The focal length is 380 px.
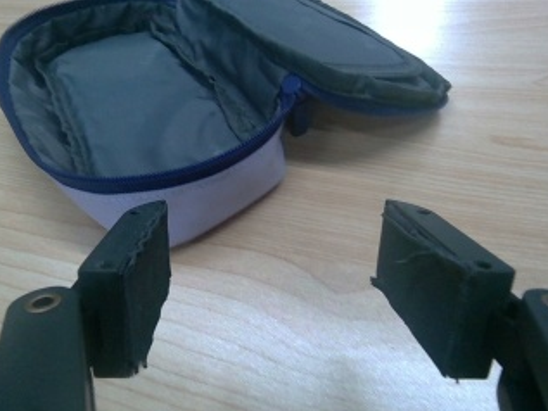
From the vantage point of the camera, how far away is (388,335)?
0.495 feet

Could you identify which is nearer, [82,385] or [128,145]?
[82,385]

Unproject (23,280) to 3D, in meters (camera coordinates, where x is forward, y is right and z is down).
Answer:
(0.171, -0.121, 0.036)

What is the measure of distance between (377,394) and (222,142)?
0.476 feet

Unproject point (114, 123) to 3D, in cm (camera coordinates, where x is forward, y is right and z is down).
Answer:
(22.7, -10.0, -5.1)

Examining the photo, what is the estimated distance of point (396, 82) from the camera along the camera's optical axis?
20.7 centimetres

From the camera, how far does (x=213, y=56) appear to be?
0.829 feet

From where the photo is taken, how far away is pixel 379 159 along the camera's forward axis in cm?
20.9

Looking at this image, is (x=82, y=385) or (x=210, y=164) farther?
(x=210, y=164)

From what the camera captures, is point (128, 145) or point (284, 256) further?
point (128, 145)

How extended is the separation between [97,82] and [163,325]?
0.186 metres

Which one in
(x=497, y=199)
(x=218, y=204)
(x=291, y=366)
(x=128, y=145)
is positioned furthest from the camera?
(x=128, y=145)

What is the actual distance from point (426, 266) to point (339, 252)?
0.306 ft

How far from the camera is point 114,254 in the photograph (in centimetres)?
7.1

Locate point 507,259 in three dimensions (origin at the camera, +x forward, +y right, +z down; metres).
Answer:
(0.169, 0.099, 0.023)

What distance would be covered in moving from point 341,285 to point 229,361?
0.057 metres

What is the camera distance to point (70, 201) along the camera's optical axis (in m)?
0.200

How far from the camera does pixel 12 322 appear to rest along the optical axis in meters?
0.058

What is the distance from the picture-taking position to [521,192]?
191 millimetres

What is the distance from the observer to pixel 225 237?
0.598ft

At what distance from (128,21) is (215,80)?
0.111 metres

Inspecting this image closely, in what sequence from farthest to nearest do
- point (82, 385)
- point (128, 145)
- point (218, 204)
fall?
1. point (128, 145)
2. point (218, 204)
3. point (82, 385)

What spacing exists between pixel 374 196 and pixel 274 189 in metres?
0.051
